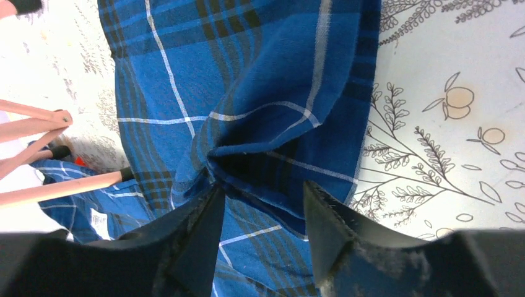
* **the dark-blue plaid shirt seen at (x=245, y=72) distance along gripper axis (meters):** 0.04
